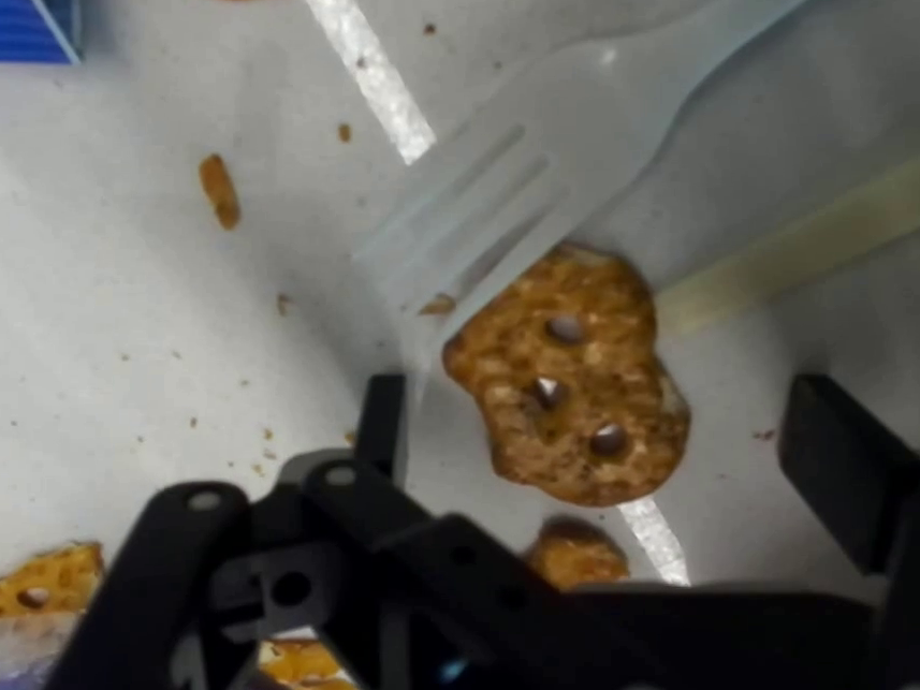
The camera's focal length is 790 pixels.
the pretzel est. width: 3.7 cm
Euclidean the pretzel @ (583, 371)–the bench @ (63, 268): 10.5 cm
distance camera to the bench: 15.6 cm
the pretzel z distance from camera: 15.6 cm
